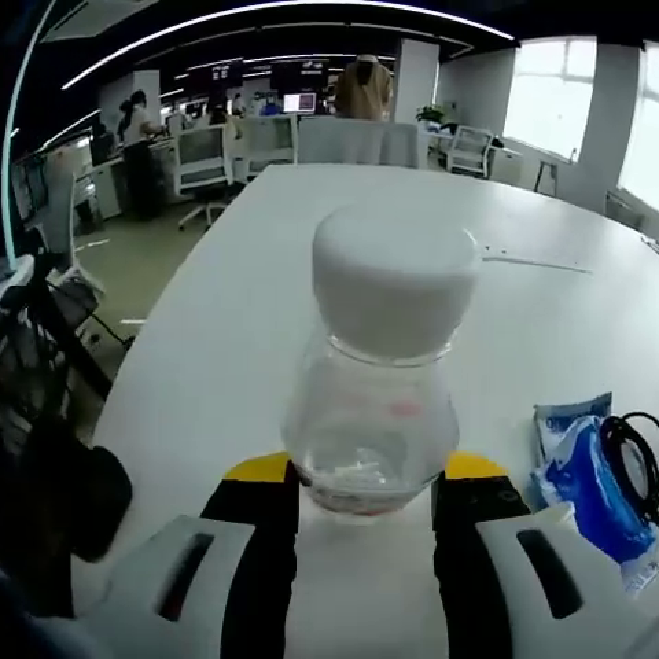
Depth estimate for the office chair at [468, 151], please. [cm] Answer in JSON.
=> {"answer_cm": 270}
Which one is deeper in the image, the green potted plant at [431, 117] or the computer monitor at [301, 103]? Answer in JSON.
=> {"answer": "green potted plant"}
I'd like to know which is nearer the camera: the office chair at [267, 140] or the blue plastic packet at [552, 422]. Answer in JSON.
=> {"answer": "blue plastic packet"}
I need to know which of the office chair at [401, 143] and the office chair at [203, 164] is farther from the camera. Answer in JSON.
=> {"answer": "office chair at [203, 164]"}
